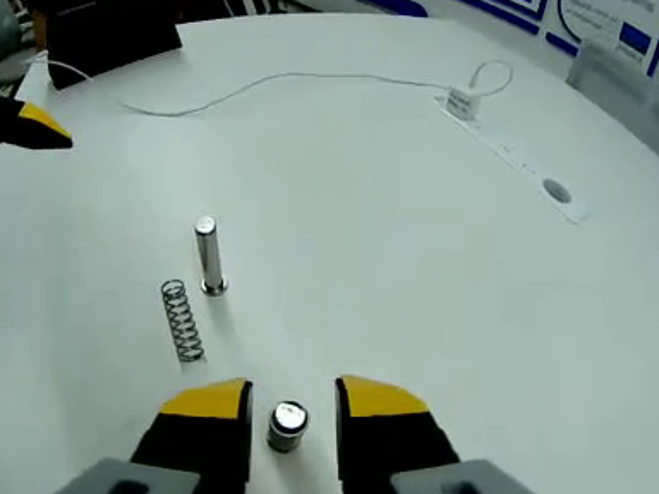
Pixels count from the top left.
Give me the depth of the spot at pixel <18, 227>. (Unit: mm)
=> ~220 mm
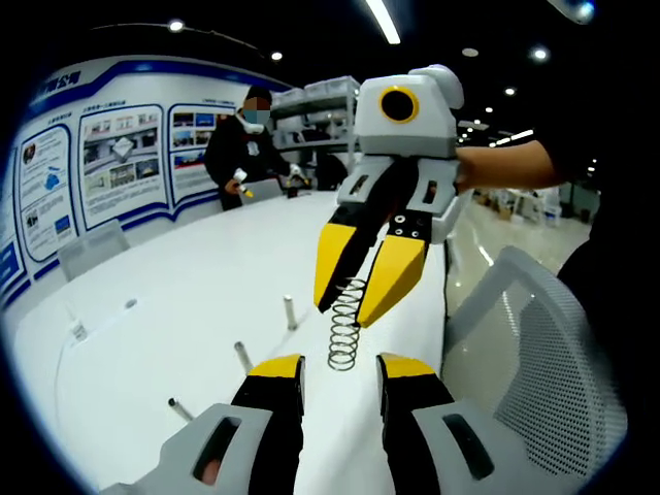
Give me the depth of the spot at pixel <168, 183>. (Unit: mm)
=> ~1608 mm
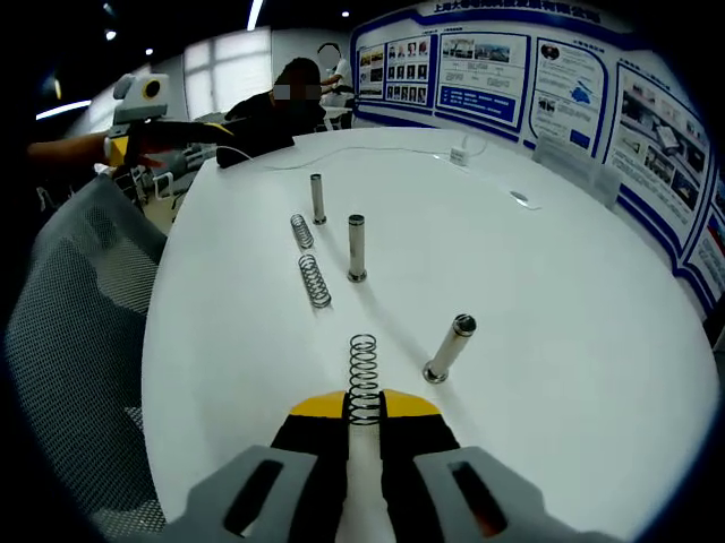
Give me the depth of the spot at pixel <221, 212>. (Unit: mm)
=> ~302 mm
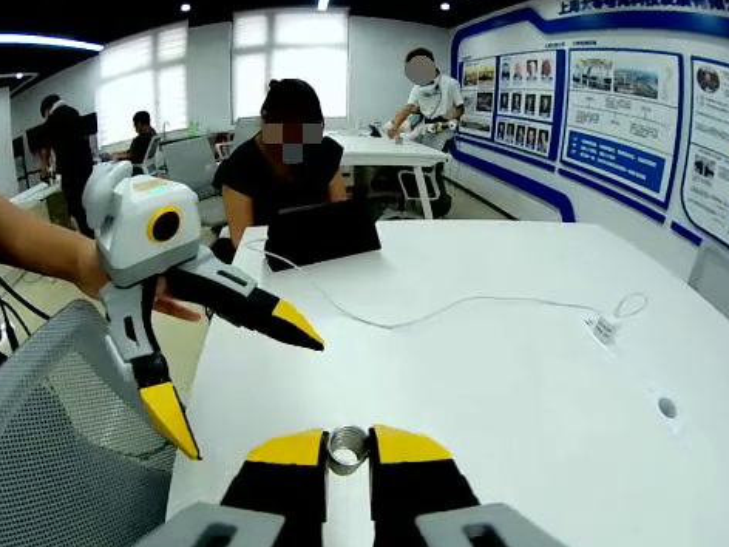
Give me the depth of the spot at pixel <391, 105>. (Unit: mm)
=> ~4156 mm
